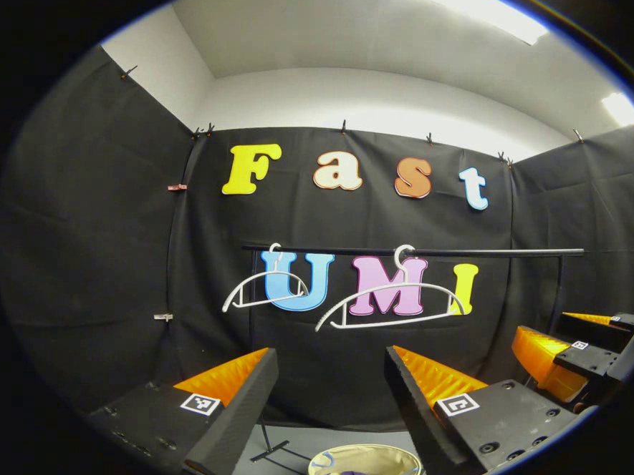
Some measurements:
the surface at <356, 134> range from camera: 1004 mm
the surface at <519, 240> distance from viewpoint: 779 mm
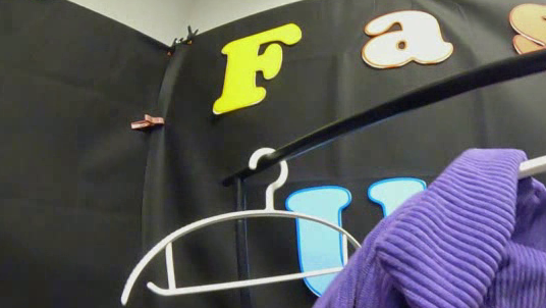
the surface at <239, 60> range from camera: 1022 mm
the purple ribbed sweater at <534, 264> distance from viewpoint: 107 mm
